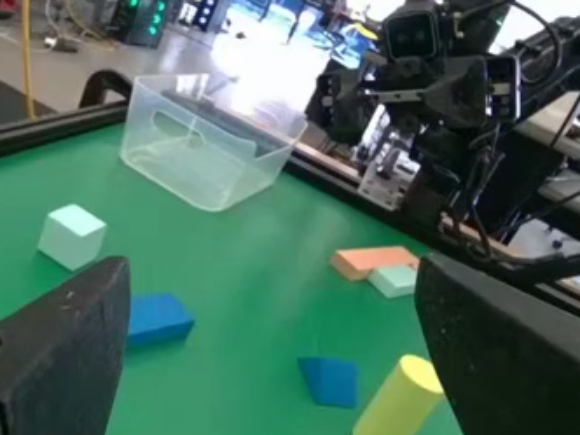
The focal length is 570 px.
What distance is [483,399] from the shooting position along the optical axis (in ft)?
0.292

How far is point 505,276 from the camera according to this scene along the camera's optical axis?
0.726 meters

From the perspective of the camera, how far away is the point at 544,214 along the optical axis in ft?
3.502

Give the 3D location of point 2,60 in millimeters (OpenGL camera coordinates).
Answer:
(-1682, 921, -3082)

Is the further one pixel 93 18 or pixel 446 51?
pixel 93 18

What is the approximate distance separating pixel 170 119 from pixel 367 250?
0.790 ft

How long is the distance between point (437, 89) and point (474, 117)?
1.66 inches

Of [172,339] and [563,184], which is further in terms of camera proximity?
[563,184]

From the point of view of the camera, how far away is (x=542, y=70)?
71.4 cm

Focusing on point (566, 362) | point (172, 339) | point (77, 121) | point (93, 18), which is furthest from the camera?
point (93, 18)

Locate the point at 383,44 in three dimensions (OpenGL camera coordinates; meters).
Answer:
(0.089, 0.169, -0.559)

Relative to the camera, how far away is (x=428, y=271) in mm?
105

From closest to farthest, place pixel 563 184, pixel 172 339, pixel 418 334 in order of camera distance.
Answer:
pixel 172 339, pixel 418 334, pixel 563 184

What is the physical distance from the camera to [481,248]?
0.748 metres

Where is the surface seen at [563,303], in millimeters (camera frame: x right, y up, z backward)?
(319, -100, -717)

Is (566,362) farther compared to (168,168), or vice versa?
(168,168)

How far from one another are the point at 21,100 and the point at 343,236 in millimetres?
2644

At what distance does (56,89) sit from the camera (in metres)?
3.077

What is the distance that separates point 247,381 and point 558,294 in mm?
513

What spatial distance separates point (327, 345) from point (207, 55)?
456.8 centimetres

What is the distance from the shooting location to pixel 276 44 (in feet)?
15.125

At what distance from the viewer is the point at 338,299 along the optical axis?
0.503m

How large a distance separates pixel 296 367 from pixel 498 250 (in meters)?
0.468
